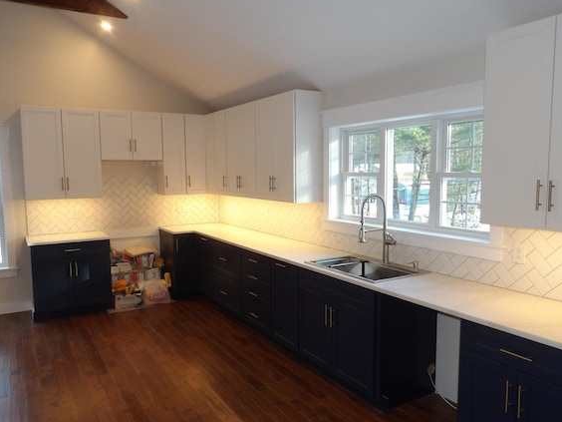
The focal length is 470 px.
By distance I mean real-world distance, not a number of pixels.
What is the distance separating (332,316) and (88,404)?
1.81m

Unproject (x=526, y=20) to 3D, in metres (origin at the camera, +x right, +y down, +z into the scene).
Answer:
(1.31, -1.01, 2.53)

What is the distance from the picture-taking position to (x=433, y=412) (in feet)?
10.0

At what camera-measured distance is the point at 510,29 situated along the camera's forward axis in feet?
7.62

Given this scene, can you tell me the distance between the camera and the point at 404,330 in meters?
3.12

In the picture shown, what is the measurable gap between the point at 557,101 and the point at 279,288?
2525 mm

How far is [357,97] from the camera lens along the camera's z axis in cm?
391

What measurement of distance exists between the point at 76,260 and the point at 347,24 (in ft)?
12.2

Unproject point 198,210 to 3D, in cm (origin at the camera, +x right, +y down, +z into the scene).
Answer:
(-111, -1, 629)

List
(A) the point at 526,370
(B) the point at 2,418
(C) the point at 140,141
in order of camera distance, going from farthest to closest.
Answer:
(C) the point at 140,141 > (B) the point at 2,418 > (A) the point at 526,370

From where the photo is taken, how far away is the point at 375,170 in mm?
3955

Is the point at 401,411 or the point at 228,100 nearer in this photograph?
the point at 401,411

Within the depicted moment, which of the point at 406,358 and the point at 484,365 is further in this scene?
the point at 406,358

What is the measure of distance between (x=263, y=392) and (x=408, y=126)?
7.39ft

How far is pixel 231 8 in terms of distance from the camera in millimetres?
3686

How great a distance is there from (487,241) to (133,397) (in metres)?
2.63

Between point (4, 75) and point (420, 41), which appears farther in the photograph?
point (4, 75)

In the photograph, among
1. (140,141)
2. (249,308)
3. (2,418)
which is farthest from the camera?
(140,141)

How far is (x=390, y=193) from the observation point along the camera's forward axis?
3.84 metres

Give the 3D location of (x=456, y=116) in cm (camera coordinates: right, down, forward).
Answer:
(120, -65, 322)

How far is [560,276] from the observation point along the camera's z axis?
8.54 ft

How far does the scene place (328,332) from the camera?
344cm

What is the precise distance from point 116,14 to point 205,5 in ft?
4.54
